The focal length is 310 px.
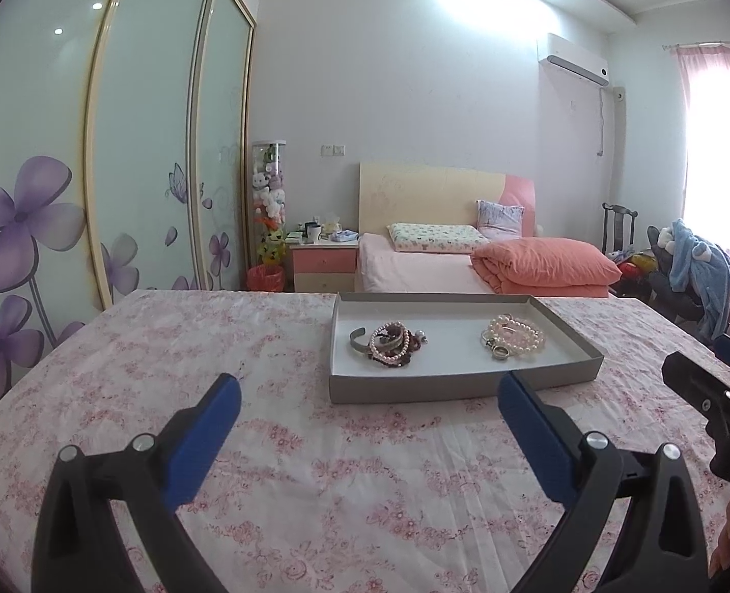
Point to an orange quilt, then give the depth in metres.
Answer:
(540, 263), 1.232 metres

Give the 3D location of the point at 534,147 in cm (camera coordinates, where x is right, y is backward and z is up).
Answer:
(147.0, -219.6, 128.8)

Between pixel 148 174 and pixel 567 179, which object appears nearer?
pixel 148 174

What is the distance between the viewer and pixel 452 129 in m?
2.132

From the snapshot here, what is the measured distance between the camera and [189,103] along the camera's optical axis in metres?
1.174

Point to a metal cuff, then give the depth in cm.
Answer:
[390, 346], 36.4 cm

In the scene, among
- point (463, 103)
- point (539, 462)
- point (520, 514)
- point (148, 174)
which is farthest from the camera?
point (463, 103)

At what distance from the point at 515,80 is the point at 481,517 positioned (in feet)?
9.645

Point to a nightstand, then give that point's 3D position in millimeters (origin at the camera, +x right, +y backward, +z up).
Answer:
[324,263], at (-279, -2108, 221)

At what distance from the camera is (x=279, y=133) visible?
206.8 centimetres

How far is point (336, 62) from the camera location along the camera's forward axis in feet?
6.180

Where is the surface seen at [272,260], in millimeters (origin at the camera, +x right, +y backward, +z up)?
(-678, -2203, 258)

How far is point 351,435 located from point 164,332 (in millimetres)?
321

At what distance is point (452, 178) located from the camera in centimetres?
221.8

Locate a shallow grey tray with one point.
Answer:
[461, 388]

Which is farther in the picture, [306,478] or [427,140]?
[427,140]

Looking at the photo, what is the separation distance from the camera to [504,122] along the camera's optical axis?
2.115m

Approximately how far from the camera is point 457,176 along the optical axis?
7.269ft

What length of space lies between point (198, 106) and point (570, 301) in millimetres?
1739

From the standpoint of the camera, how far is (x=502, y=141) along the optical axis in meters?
2.177

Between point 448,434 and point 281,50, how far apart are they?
104.35 inches
